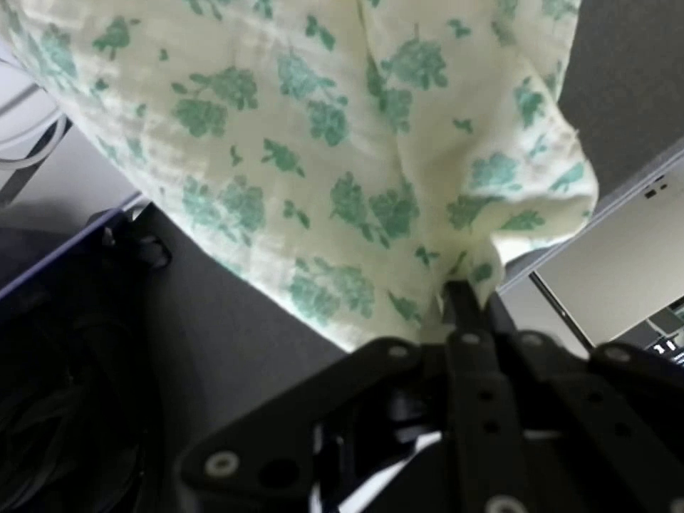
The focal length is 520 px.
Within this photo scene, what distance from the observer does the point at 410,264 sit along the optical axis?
0.574ft

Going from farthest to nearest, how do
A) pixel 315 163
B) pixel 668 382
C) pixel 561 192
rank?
1. pixel 315 163
2. pixel 561 192
3. pixel 668 382

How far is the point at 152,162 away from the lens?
0.194 meters

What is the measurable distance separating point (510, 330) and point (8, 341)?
0.784m

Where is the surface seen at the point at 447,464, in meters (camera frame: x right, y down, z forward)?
(0.018, 0.035, 0.087)

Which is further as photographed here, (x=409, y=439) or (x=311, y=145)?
(x=311, y=145)

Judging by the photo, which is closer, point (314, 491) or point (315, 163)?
point (314, 491)

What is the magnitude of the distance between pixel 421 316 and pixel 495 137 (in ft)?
0.205

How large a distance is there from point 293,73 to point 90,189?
2.072 feet

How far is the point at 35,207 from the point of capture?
712 mm

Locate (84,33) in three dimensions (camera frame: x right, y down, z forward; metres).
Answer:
(-0.090, -0.078, 0.191)

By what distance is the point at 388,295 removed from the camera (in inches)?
6.89

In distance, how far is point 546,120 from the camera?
0.158 meters

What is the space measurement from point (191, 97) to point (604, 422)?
0.169 metres

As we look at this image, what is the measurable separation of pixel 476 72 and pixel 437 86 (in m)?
0.013

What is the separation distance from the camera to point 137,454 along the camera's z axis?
2.209 feet

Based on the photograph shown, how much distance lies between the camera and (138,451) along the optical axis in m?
0.677

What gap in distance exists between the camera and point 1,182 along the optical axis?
2.160 feet

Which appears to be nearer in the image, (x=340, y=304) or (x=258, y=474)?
(x=258, y=474)

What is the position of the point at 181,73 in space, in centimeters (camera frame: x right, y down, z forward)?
(-5.8, -6.7, 19.5)

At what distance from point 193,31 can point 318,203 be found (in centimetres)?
7.9

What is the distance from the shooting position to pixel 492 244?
16.2 centimetres

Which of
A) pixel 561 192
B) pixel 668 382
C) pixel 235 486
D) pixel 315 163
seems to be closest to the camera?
pixel 235 486
